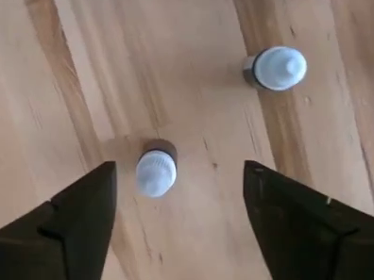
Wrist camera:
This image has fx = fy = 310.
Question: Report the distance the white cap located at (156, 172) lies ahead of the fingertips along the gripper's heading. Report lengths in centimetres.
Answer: 1.8

